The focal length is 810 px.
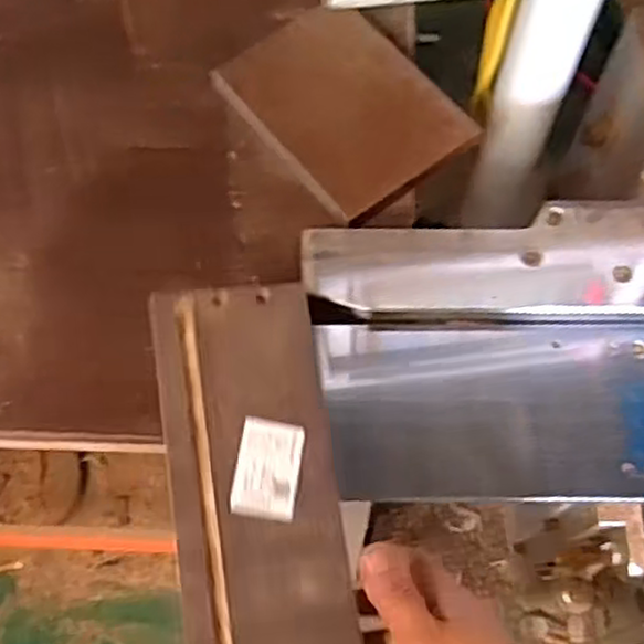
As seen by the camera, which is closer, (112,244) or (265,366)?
(265,366)

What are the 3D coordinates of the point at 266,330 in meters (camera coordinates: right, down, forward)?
(-0.038, 0.007, 0.562)

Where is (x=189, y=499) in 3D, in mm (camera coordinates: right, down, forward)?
(-85, 114, 513)

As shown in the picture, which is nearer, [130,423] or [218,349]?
[218,349]

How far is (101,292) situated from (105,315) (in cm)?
2.2

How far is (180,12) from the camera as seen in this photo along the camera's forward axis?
773 mm

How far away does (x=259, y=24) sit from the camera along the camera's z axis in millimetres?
771

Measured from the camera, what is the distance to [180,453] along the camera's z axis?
52.3 cm

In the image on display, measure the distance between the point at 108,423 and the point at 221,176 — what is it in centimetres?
23.3

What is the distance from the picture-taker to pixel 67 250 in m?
0.668

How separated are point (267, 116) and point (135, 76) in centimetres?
13.6

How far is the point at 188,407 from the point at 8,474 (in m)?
1.049

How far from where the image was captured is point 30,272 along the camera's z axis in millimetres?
654

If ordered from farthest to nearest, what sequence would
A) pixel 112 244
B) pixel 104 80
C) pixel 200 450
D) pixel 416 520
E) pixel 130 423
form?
pixel 416 520 > pixel 104 80 > pixel 112 244 > pixel 130 423 > pixel 200 450

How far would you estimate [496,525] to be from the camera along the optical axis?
1393 millimetres

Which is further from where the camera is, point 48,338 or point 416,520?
point 416,520

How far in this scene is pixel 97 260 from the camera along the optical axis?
667 millimetres

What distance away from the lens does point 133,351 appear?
24.98 inches

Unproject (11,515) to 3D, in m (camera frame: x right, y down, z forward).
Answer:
(-0.549, 0.342, 1.409)

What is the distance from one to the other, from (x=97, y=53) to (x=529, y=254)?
0.429 m

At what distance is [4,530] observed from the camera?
1393mm

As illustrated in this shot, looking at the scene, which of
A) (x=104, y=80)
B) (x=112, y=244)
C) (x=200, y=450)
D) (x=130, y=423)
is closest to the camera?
(x=200, y=450)

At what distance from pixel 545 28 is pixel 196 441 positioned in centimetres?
43.8
